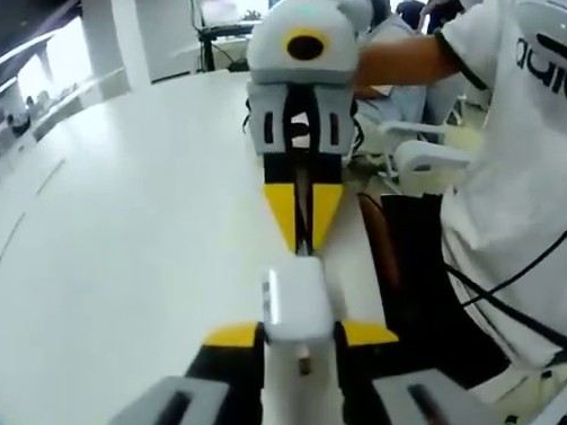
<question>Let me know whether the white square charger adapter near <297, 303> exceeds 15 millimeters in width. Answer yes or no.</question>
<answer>yes</answer>
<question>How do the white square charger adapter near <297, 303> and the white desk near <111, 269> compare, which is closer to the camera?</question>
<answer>Should be the white square charger adapter.</answer>
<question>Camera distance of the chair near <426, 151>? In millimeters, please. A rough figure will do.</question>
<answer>424 millimeters or so.</answer>
